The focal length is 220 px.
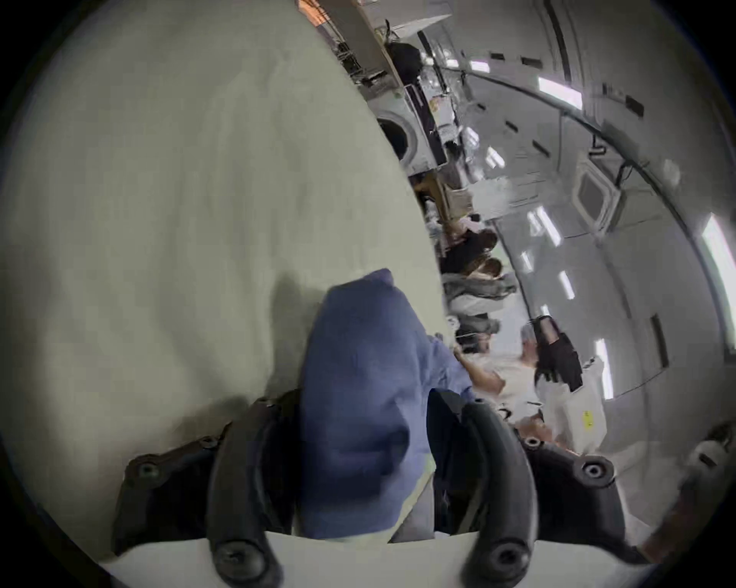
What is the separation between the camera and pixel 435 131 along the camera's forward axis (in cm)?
104.3

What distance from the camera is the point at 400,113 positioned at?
93.3cm

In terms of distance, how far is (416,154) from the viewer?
1173mm
